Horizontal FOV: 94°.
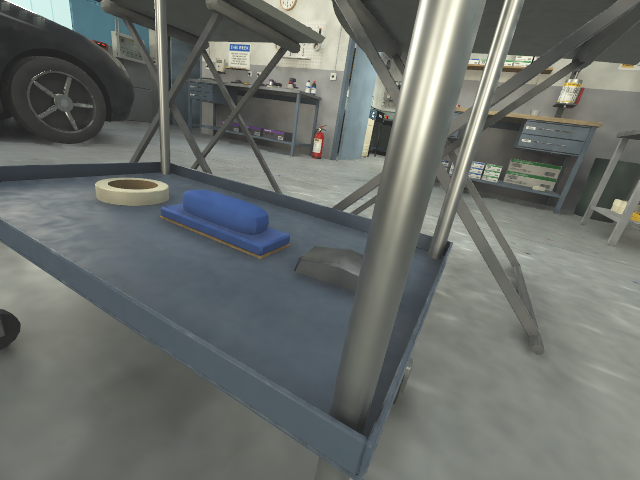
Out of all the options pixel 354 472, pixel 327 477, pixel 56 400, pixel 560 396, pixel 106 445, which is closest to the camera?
pixel 354 472

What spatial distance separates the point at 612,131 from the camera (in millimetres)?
3222

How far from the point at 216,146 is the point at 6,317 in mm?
4039

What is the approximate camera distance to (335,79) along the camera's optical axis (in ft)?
14.652

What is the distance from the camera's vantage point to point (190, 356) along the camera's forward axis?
203mm

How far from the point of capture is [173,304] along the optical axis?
0.875 ft

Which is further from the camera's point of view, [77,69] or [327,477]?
[77,69]

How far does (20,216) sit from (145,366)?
12.97 inches

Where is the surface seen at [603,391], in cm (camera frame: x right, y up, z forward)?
(65.9, -35.2, 69.3)

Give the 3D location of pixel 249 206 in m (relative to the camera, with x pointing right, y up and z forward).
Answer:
(-0.097, 0.046, 0.410)

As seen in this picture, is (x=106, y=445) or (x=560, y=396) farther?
(x=560, y=396)

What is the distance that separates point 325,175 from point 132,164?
102.48 inches

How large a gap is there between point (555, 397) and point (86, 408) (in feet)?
2.978

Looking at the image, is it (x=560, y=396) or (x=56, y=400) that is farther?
(x=560, y=396)

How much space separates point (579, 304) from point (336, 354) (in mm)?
1310

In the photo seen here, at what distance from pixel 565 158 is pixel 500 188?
2.297 ft

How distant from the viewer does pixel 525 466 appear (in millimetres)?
495

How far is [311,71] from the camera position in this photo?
4.652m

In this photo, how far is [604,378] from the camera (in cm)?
73.8

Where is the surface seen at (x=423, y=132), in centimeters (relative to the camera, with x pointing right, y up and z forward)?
(3.8, 3.9, 10.9)

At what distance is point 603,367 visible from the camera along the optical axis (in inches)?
30.66

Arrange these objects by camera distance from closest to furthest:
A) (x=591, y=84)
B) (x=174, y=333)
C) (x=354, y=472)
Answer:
(x=354, y=472), (x=174, y=333), (x=591, y=84)

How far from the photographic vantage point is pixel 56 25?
2.376m
